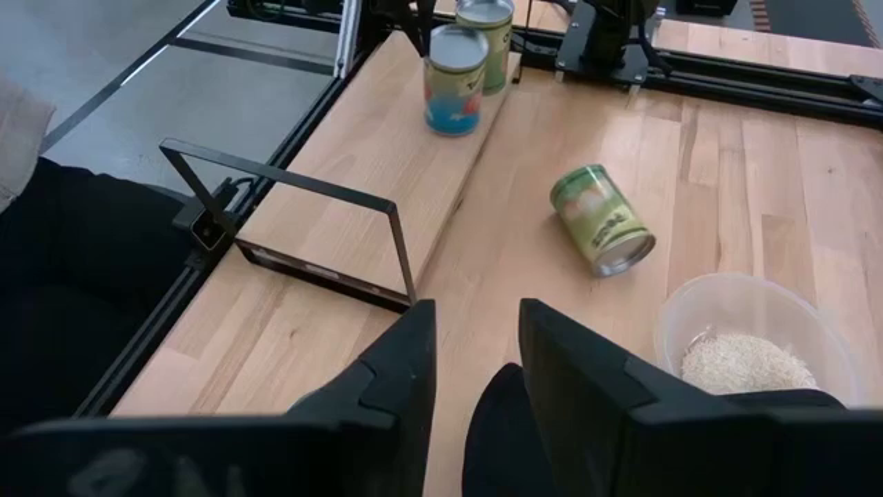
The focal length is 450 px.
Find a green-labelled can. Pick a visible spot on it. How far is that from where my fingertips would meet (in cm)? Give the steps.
Where the fingertips would meet: at (482, 324), depth ≈ 10.9 cm
Green-labelled can: at (611, 235), depth ≈ 42.2 cm
Ahead = object depth - fingertip depth = 42.2 - 10.9 = 31.3 cm
Right of the fingertips ≈ 15.3 cm
Down from the fingertips ≈ -3.1 cm
Straight-line distance = sqrt(ahead^2 + right^2 + down^2) = sqrt(31.3^2 + 15.3^2 + (-3.1)^2) = 35.0 cm
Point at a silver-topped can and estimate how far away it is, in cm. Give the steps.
Pixel: (458, 42)
Opposite edges: (426, 76), (482, 83)
Size in the image = sqrt((482 - 426)^2 + (83 - 76)^2) = 56 px
Physical size ≈ 6.0 cm
Distance = focal length * physical size / size in the image = 450 * 6.0 / 56 = 48.2 cm
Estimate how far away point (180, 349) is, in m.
0.441
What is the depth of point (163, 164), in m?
1.710
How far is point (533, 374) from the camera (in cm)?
9.4
